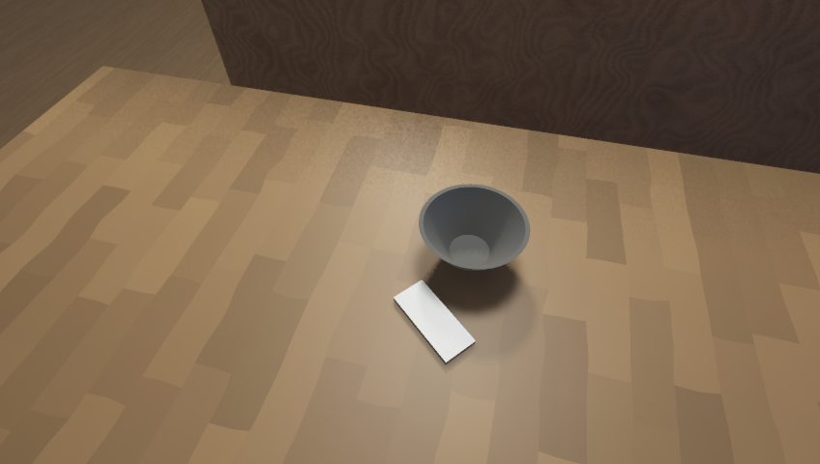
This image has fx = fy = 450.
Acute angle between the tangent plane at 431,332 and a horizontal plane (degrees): 0°
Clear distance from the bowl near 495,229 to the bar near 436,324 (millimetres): 25 millimetres
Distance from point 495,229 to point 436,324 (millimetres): 102 millimetres
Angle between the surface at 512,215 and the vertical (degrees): 31°
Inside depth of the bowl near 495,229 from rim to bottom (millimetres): 37 millimetres
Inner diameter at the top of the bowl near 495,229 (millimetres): 83 millimetres
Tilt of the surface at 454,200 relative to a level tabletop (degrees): 58°
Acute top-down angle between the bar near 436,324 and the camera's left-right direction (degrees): 54°
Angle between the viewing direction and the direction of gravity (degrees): 39°
